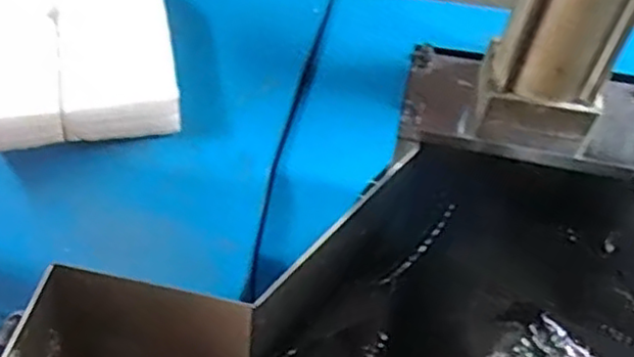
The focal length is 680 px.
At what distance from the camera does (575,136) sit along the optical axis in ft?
2.21

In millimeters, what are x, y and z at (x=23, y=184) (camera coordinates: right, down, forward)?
(-276, 5, 604)

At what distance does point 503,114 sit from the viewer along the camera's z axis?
0.67 m

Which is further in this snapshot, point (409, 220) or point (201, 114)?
point (409, 220)

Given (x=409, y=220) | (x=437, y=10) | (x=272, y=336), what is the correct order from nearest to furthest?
(x=272, y=336)
(x=409, y=220)
(x=437, y=10)

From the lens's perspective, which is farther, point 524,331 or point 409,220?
point 409,220

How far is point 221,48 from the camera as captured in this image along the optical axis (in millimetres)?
694

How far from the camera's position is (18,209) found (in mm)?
625

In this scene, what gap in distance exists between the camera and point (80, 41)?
627mm

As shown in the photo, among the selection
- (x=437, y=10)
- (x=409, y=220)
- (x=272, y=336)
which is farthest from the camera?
(x=437, y=10)

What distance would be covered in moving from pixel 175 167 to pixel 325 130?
5.88 inches

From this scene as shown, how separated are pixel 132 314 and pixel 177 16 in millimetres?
310

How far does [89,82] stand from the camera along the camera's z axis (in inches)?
23.20

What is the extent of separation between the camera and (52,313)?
55.2cm

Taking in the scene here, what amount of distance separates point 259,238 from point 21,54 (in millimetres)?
282

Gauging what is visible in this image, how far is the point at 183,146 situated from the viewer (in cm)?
60.4

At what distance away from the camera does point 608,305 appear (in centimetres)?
67.3

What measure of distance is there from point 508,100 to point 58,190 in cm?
41.5

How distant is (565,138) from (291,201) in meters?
0.25

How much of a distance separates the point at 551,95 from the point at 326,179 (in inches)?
8.04

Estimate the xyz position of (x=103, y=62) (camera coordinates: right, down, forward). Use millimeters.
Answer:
(-198, -108, 612)

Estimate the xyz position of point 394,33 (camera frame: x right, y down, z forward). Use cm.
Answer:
(7.6, -15.6, 78.2)
